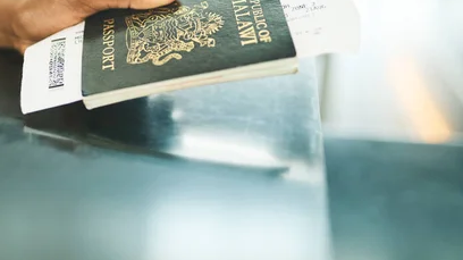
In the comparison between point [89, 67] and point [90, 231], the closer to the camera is point [90, 231].
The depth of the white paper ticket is 544 mm.
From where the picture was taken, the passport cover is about 539 mm away.
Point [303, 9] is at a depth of 539 mm.
